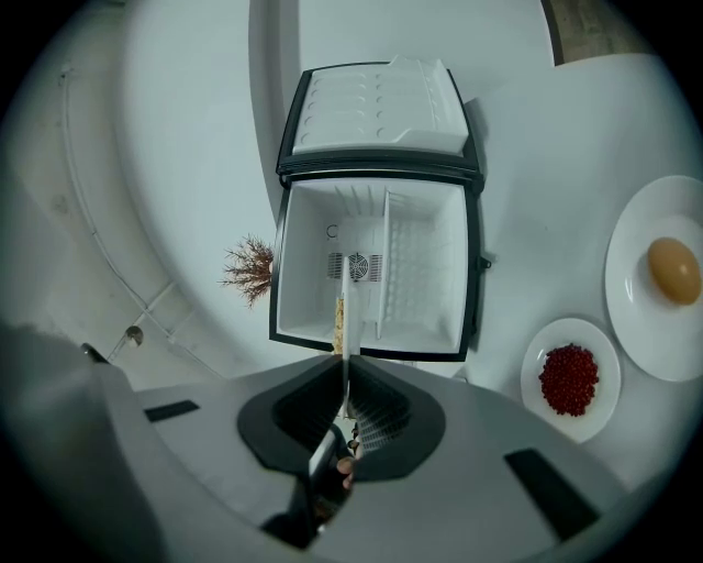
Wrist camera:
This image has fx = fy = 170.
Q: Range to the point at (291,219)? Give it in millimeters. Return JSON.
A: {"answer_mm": 389}
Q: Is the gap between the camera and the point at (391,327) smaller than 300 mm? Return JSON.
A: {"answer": false}
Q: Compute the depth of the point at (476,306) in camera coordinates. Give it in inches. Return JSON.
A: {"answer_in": 13.2}
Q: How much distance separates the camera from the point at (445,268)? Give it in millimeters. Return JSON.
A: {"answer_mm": 400}
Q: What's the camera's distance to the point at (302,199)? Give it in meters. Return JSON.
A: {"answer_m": 0.422}
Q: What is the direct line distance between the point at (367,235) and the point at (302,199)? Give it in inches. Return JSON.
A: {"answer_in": 9.5}
